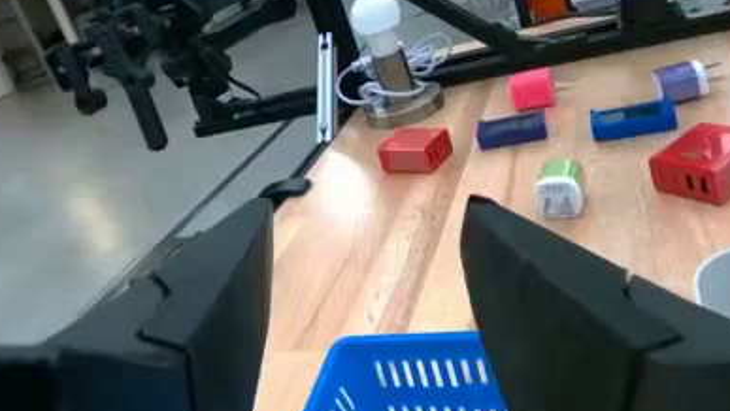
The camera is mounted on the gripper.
Which is closest to the gripper fingers — the red block located at 715,159 or the blue tray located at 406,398? Answer in a sentence.
=> Among the red block located at 715,159 and the blue tray, the end effector's fingertips are closer to the blue tray.
